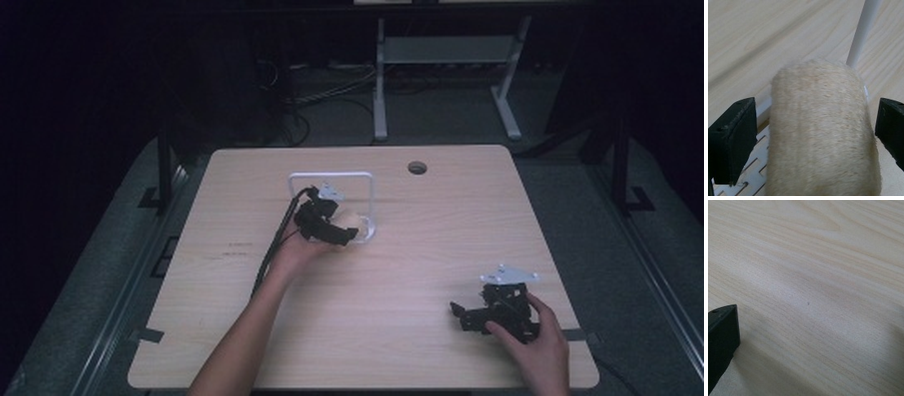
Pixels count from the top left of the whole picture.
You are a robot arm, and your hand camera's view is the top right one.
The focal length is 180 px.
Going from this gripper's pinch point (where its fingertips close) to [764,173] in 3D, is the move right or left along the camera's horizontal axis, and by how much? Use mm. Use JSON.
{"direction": "left", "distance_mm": 38}

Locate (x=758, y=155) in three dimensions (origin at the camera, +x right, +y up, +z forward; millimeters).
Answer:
(-37, -45, 137)

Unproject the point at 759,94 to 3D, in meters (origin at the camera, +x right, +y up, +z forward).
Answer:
(-0.043, 0.003, 0.164)

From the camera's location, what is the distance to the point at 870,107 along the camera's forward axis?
6.25 inches

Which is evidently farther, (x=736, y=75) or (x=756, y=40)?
(x=756, y=40)

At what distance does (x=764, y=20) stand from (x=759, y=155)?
0.500 ft

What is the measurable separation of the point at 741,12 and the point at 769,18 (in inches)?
1.42

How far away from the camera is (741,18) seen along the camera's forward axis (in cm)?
20.8

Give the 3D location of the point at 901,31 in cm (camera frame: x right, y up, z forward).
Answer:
(10.7, 7.5, 20.1)

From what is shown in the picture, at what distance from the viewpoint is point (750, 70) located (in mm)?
175

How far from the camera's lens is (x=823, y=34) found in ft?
0.65

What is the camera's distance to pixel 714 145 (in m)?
0.07

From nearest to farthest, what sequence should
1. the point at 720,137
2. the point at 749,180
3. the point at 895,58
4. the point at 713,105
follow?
the point at 720,137 < the point at 749,180 < the point at 713,105 < the point at 895,58

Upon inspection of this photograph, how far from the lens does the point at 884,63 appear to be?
18.1cm

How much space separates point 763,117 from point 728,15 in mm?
141

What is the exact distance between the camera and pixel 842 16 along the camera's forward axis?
21.0cm

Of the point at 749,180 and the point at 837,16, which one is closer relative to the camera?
the point at 749,180

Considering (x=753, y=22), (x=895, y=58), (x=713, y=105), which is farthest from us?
(x=753, y=22)

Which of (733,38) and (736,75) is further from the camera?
(733,38)

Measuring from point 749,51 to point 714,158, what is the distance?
142 millimetres

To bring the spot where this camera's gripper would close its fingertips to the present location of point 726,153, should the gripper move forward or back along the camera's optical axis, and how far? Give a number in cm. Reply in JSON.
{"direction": "back", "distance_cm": 4.9}

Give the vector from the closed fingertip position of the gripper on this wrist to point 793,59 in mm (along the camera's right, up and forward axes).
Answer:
(-20, 47, 68)

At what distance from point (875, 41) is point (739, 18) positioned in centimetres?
15.9

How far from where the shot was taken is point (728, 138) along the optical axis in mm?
65

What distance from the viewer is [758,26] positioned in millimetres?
202

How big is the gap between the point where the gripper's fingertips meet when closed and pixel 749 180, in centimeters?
7.4

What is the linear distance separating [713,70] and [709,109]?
4.2 centimetres
